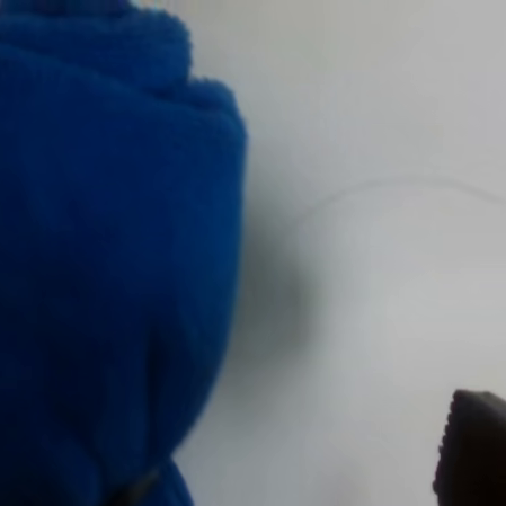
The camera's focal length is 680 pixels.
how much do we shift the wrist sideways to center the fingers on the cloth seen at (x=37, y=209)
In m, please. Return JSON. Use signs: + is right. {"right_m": -0.020}
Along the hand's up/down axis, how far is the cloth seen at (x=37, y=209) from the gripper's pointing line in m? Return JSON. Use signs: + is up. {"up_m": 0.043}
